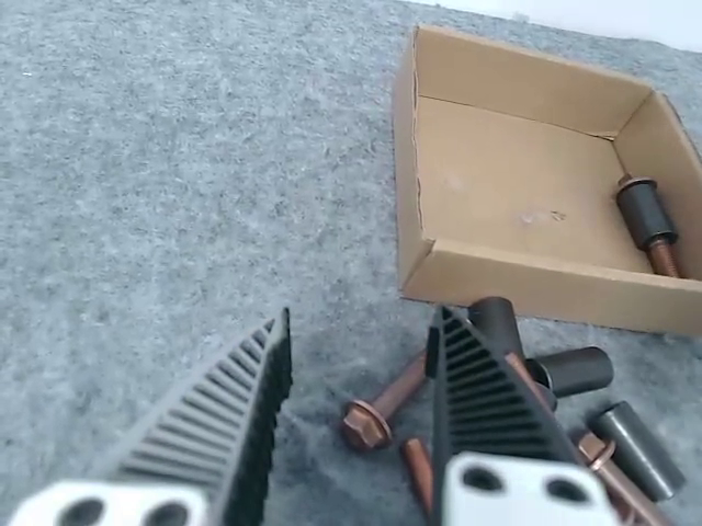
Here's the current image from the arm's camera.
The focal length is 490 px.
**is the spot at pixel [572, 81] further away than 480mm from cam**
no

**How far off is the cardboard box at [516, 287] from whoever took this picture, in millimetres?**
The cardboard box at [516, 287] sits about 198mm away.

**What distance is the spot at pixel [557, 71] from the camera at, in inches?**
I'd estimate 11.0in.

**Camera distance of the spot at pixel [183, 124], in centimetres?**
Estimated at 25.1cm.

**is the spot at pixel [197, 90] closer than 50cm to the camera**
yes

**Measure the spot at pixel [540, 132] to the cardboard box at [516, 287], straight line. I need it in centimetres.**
Straight line: 14.6cm.

